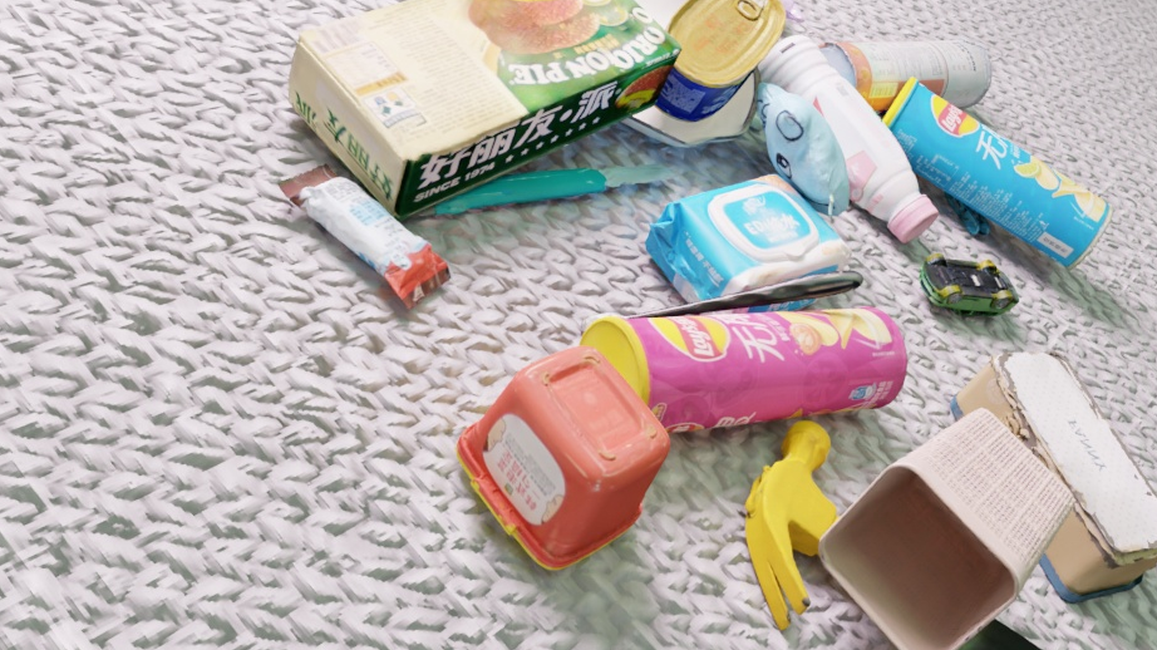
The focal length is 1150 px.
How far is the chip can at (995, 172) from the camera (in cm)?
101.3
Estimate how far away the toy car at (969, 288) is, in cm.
92.4
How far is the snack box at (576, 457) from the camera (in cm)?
59.1
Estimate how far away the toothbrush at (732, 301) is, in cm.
72.1
